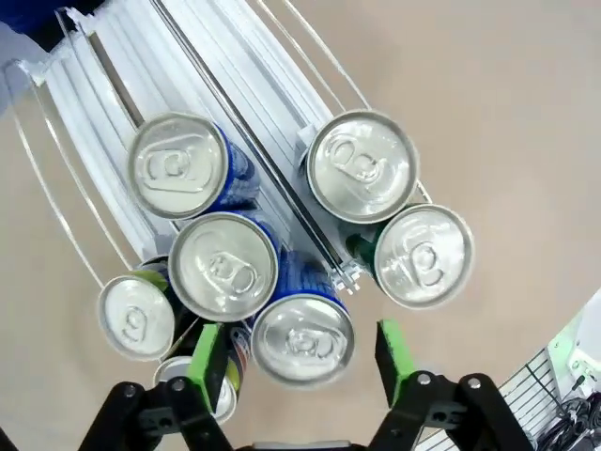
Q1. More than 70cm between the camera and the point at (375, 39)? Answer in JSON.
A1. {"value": false}

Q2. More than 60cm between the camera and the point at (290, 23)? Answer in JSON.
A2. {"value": false}

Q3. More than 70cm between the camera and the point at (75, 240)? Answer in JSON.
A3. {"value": false}

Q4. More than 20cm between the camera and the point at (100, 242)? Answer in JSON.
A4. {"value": true}

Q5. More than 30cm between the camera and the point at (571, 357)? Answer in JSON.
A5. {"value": true}

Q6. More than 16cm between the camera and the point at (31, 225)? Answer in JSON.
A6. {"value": true}

